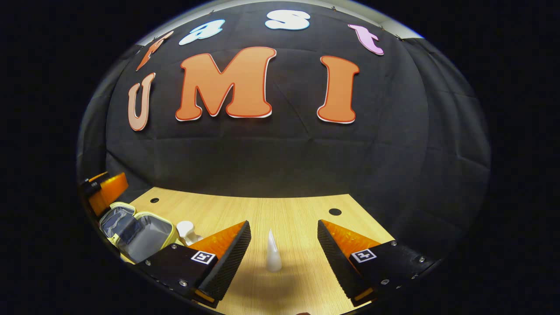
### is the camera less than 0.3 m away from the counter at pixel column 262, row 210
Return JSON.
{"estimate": false}

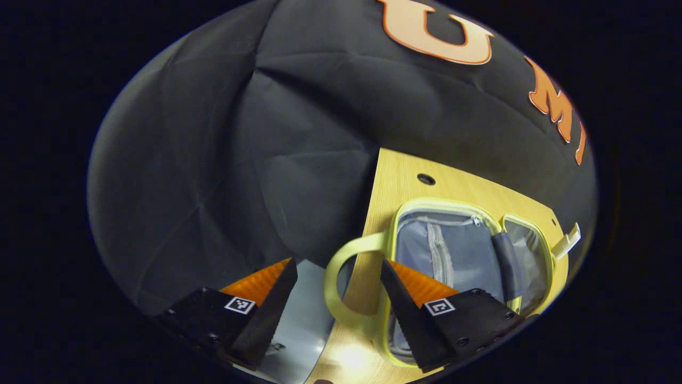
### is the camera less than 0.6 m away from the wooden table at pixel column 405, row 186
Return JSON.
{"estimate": true}

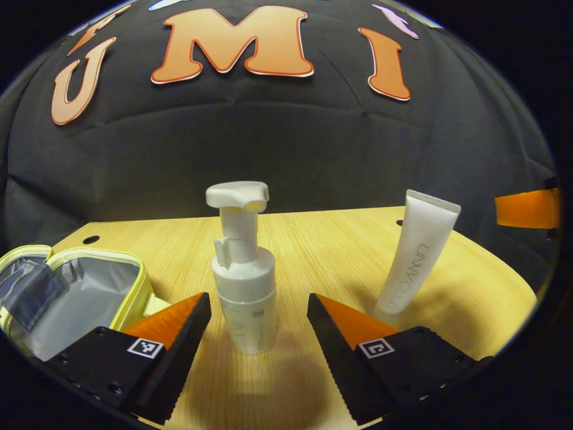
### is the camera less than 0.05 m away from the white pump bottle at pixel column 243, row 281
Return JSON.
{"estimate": false}

